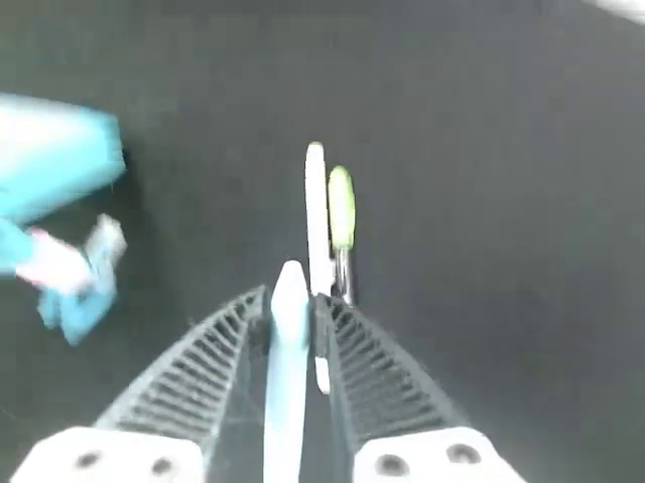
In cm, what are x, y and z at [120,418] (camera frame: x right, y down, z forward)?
(-3.8, 3.2, 8.3)

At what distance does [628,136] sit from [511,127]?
0.09 metres

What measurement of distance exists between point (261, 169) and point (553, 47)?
0.23 meters

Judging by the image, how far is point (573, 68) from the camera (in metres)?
0.34

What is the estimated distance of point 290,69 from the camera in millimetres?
308

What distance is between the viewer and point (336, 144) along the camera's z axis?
0.30 meters

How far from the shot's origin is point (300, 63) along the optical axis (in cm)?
31.0

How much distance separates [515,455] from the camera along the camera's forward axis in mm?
280

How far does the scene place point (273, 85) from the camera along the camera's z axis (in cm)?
30.5

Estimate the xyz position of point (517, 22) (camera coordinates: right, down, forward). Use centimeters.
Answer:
(13.7, -16.2, 33.6)

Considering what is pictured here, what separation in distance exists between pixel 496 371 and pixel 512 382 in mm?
12

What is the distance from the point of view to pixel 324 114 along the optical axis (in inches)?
12.05

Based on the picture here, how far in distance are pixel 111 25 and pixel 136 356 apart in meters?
0.21

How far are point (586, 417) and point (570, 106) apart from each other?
0.21 m

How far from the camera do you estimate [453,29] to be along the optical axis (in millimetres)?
328

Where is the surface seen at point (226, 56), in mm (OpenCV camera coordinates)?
(-70, -124, 304)

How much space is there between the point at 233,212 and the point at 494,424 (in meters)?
0.21

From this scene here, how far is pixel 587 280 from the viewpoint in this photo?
0.31 m
